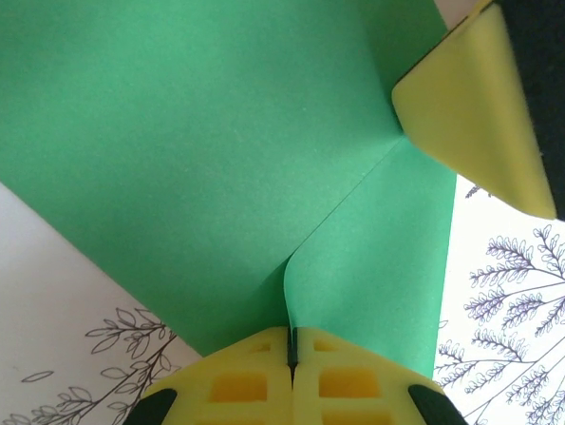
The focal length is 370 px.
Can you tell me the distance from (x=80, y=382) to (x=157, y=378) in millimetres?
16

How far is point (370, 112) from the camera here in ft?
0.29

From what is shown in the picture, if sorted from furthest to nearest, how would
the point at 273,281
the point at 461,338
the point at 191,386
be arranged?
the point at 461,338 → the point at 273,281 → the point at 191,386

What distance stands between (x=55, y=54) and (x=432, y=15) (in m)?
0.08

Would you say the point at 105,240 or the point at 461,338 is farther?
the point at 461,338

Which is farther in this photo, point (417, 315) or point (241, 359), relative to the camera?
point (417, 315)

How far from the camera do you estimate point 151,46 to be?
0.237 feet

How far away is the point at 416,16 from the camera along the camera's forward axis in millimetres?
87

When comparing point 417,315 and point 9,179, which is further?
point 417,315

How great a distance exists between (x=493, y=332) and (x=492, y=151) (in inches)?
3.19

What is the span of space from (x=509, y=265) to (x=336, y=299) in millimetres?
60

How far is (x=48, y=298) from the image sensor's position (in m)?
0.08

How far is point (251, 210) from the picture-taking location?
3.34 inches

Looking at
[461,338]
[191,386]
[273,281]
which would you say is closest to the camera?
[191,386]

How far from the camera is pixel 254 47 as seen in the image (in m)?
0.08

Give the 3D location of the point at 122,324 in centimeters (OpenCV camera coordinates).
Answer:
(-3.5, 2.5, 8.2)

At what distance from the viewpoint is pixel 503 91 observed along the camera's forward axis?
54 millimetres

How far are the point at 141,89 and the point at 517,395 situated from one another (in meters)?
0.15

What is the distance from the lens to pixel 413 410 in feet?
0.18

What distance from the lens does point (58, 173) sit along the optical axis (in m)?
0.07

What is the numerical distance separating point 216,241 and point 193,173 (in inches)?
0.64

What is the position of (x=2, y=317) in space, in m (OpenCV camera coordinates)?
(-0.057, 0.021, 0.074)

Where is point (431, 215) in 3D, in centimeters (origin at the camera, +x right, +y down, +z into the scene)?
(4.0, 0.1, 9.9)
